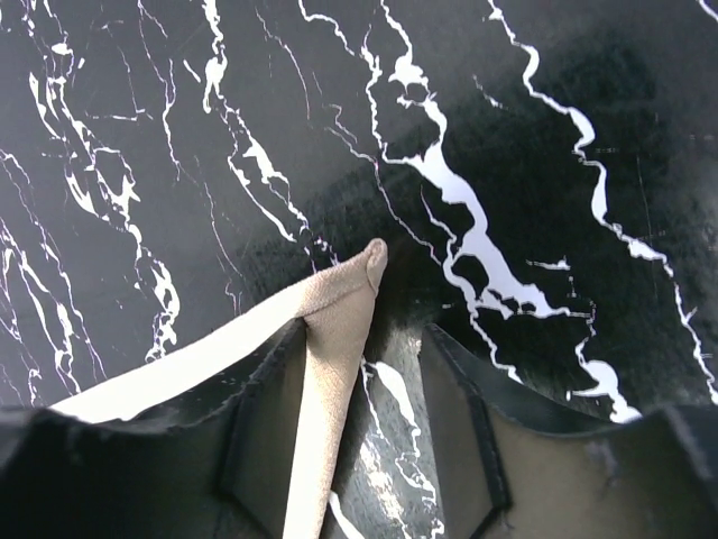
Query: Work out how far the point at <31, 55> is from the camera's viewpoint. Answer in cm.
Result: Its depth is about 22.2 centimetres.
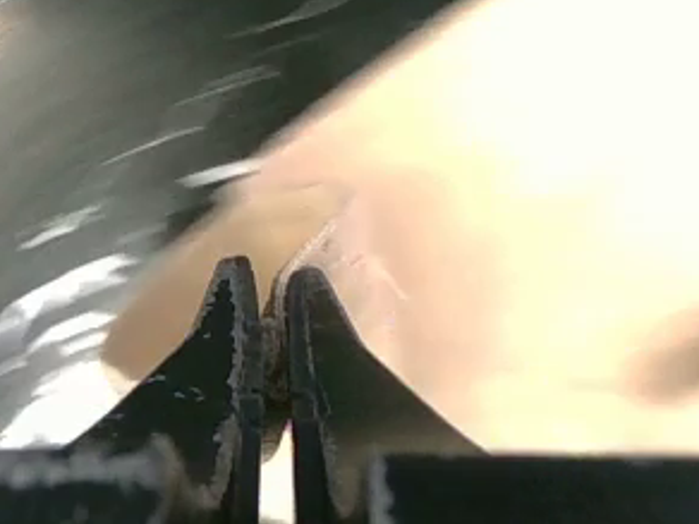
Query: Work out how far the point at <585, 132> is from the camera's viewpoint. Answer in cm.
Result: Its depth is about 23.7 centimetres.
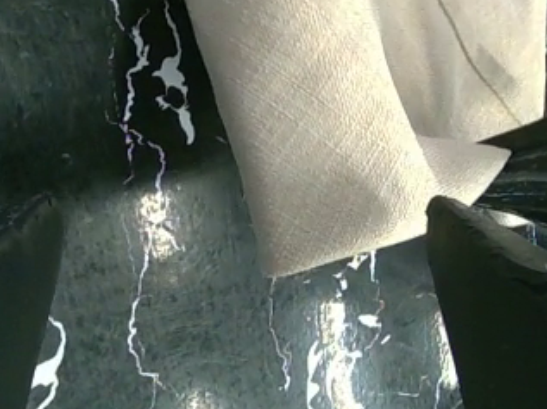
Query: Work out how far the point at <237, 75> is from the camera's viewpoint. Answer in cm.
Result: Its depth is about 16.4 centimetres.
